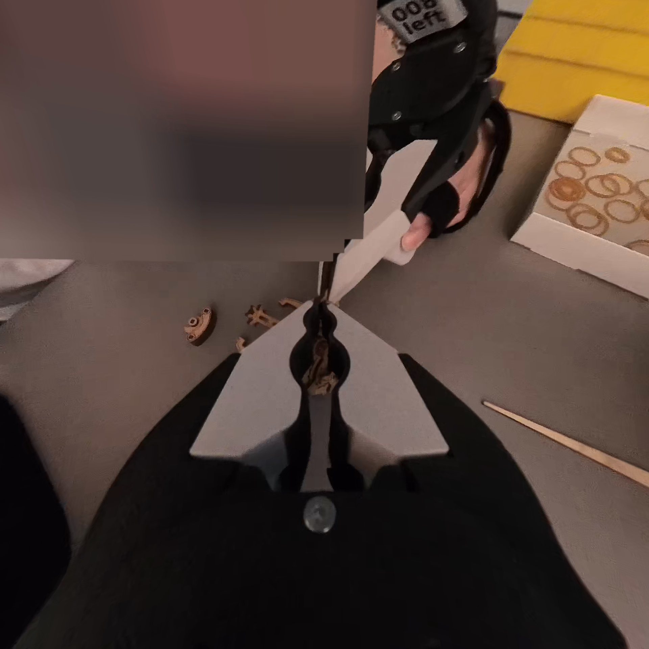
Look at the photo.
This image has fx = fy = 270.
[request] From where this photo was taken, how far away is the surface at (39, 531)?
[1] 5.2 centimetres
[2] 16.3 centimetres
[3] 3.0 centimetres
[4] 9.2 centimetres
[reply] [2]
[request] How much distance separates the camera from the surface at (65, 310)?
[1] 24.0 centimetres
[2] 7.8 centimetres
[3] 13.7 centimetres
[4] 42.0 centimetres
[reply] [1]
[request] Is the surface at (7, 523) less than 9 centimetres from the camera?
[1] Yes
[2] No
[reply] [2]
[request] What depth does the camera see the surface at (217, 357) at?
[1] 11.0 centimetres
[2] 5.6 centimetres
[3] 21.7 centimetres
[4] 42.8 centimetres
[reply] [3]
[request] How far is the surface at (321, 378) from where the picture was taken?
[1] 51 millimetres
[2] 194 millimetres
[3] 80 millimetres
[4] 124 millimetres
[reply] [2]
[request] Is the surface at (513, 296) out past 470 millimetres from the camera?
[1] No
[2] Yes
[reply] [1]
